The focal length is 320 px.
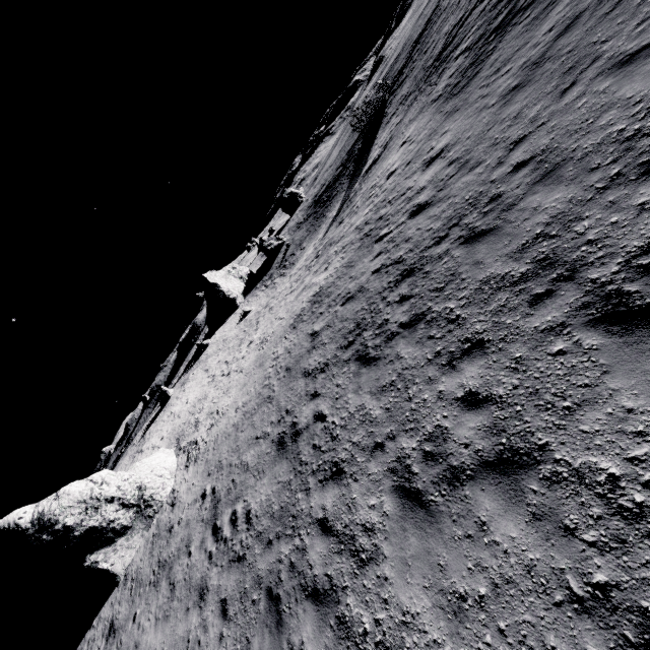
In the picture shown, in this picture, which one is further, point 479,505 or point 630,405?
point 479,505

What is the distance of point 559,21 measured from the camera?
942cm

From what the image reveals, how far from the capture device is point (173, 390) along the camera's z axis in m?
40.8

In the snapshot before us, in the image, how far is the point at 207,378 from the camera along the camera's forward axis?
32812 millimetres

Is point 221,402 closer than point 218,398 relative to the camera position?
Yes

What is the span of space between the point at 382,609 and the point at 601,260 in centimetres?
612

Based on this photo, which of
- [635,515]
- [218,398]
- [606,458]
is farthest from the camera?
[218,398]

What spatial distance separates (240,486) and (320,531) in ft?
17.8

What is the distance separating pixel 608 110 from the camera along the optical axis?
6.10 metres

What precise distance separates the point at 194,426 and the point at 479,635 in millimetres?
22322

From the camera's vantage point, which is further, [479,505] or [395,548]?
[395,548]

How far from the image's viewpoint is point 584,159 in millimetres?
6020

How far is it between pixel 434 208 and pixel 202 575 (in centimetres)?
1353

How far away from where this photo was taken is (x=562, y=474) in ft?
12.7

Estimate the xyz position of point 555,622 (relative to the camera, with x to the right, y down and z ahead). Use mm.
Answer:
(2325, 3003, 3285)

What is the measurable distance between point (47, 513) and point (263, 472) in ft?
39.2

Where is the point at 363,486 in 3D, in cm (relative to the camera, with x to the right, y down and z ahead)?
(76, 325, 651)

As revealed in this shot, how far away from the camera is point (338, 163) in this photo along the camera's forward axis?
169ft

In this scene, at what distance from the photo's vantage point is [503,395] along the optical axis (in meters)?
5.02

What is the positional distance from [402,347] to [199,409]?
21727mm

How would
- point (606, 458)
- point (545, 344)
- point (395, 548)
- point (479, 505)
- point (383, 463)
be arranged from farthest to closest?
1. point (383, 463)
2. point (395, 548)
3. point (545, 344)
4. point (479, 505)
5. point (606, 458)

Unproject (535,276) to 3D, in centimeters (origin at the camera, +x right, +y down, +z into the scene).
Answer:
(366, -84, 564)

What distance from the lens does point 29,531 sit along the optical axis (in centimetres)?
1423
